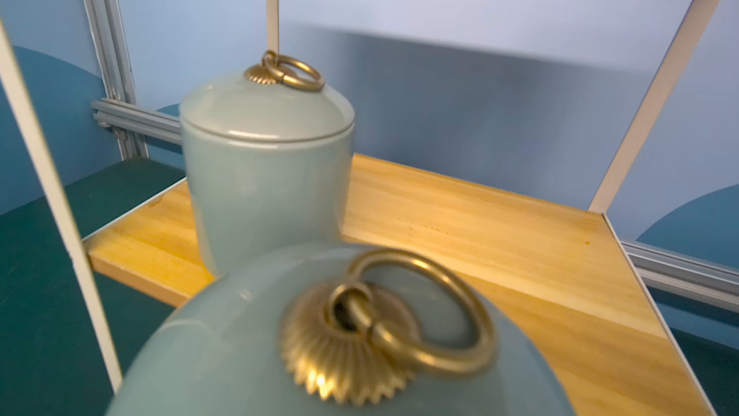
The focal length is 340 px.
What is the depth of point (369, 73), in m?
0.440
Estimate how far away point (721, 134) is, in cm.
33.0
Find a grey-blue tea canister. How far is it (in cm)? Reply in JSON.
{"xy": [264, 123], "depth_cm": 13.3}
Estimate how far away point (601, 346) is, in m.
0.164
